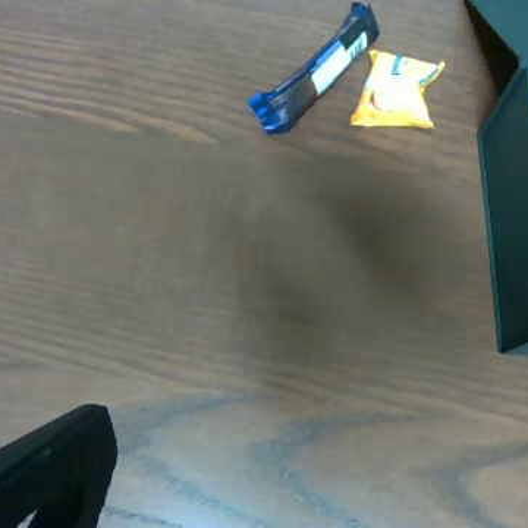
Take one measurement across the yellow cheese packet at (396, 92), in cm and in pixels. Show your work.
Physical size ≈ 5.4 cm
Edge pixels: (391, 125), (403, 58)
Apparent size = sqrt((403 - 391)^2 + (125 - 58)^2) = 68 px
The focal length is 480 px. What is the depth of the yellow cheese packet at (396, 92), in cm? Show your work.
Depth = focal length * physical size / apparent size = 480 * 5.4 / 68 = 38.1 cm
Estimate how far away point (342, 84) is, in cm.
39.6
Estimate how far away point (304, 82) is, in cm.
35.8
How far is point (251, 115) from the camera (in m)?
0.38
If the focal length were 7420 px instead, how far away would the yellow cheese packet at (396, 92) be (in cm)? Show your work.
Depth = focal length * physical size / apparent size = 7420 * 5.4 / 68 = 589.2 cm
